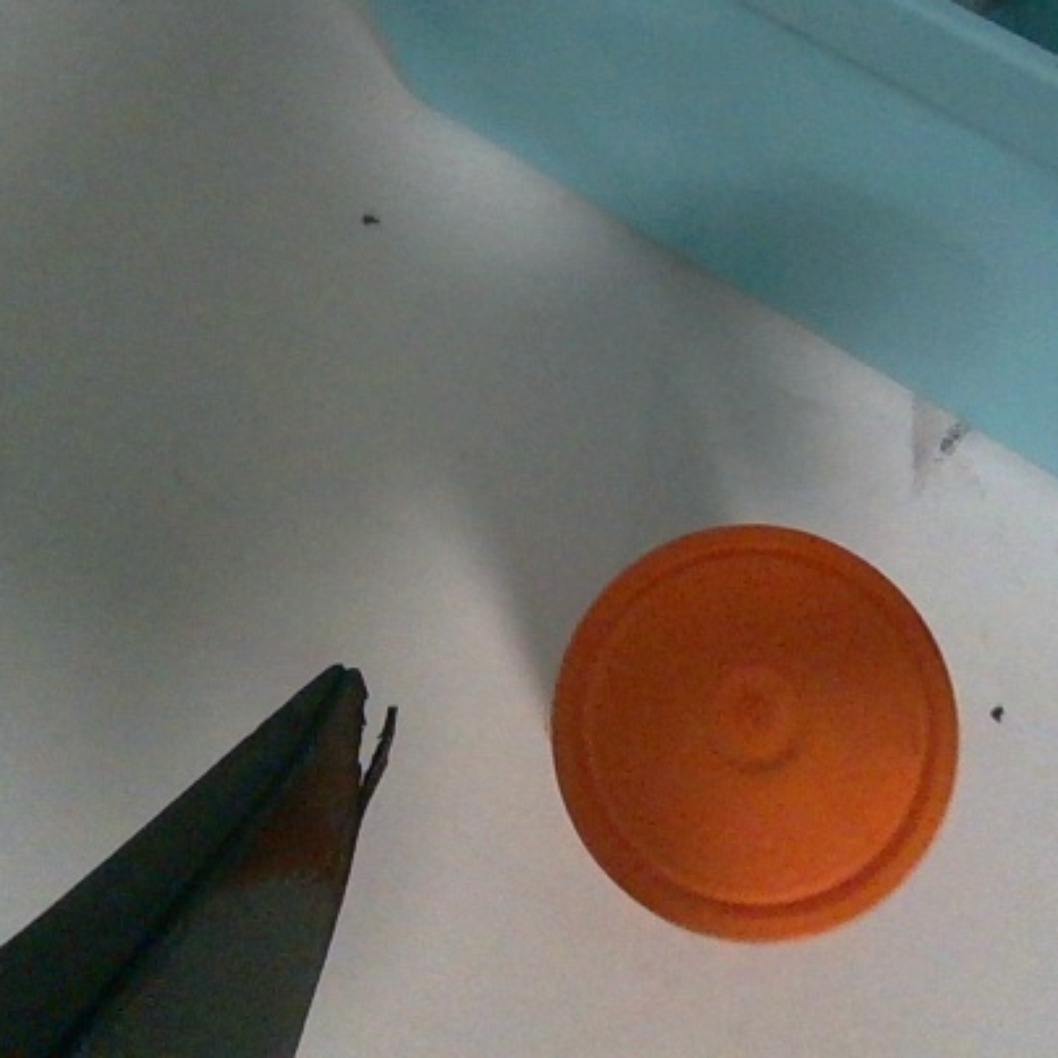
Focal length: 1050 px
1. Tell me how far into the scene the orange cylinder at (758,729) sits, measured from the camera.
11.6 centimeters
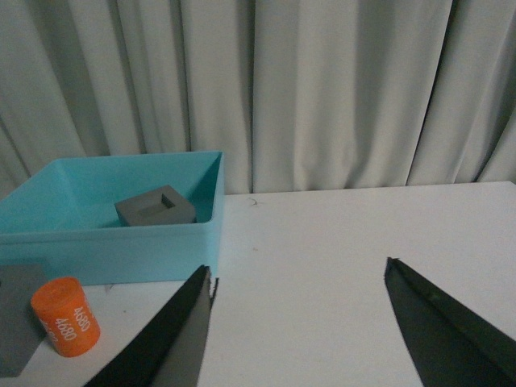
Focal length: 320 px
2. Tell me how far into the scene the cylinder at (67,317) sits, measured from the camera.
33.1 centimeters
